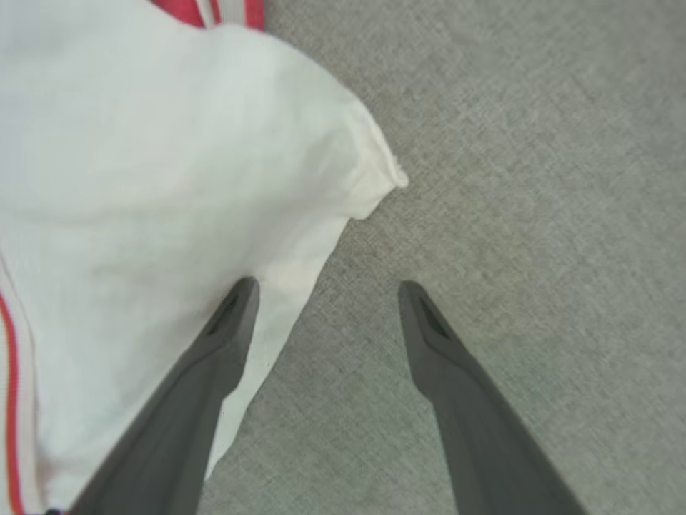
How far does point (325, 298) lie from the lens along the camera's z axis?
0.107m

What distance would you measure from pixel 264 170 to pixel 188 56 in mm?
37

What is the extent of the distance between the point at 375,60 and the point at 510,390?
107 mm

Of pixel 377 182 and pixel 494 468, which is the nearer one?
pixel 494 468

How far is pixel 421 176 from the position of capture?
10.1 centimetres

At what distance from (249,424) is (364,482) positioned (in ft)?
0.148

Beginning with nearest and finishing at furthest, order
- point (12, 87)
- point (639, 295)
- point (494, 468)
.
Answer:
point (494, 468)
point (12, 87)
point (639, 295)

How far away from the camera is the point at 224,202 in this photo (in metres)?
0.101

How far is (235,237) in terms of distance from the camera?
0.103 meters

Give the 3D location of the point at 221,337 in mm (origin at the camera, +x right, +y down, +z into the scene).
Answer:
(-29, 19, 83)

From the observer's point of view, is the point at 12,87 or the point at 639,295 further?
the point at 639,295

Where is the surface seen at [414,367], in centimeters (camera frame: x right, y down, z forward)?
(1.8, 2.8, 9.1)

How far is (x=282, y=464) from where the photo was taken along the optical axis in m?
0.120

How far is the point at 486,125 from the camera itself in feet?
0.328

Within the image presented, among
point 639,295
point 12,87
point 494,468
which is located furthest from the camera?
point 639,295

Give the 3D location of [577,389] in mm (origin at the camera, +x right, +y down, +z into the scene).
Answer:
(75, 42, 118)

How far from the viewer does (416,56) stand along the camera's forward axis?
9.6 centimetres

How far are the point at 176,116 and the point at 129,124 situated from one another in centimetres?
1.3

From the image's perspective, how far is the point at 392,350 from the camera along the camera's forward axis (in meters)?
0.111

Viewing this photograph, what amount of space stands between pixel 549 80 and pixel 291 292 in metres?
0.093

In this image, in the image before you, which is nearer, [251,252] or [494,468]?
[494,468]

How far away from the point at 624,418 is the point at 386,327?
87mm

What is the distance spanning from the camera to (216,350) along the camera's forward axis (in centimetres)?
7.9
